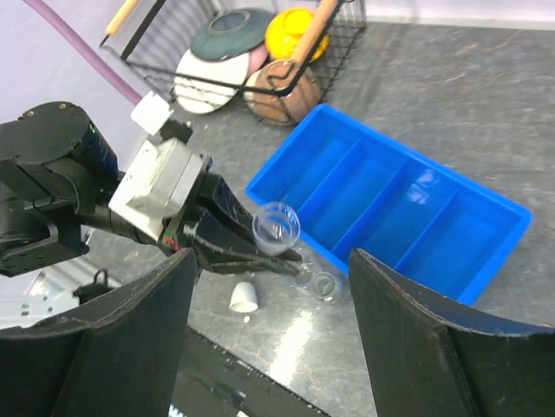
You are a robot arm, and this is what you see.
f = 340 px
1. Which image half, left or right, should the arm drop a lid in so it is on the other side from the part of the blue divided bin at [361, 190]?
left
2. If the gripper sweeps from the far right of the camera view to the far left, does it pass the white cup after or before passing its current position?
after
